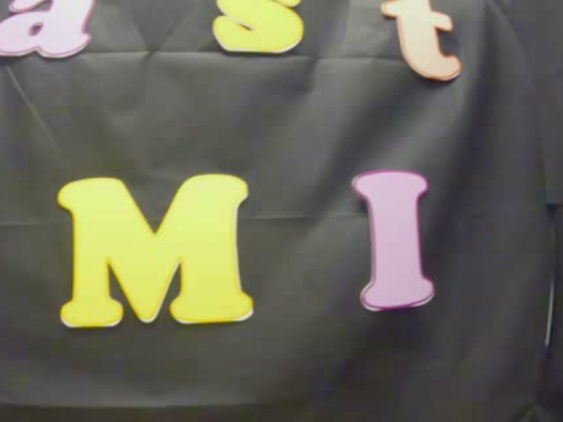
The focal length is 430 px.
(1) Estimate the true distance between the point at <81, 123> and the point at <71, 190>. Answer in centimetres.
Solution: 15.4
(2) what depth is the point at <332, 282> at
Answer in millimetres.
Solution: 781
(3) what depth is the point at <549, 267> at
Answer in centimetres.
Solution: 84.4
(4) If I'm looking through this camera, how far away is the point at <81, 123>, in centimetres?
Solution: 74.4
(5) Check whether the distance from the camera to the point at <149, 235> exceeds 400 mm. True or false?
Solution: true
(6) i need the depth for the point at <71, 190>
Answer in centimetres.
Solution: 72.6
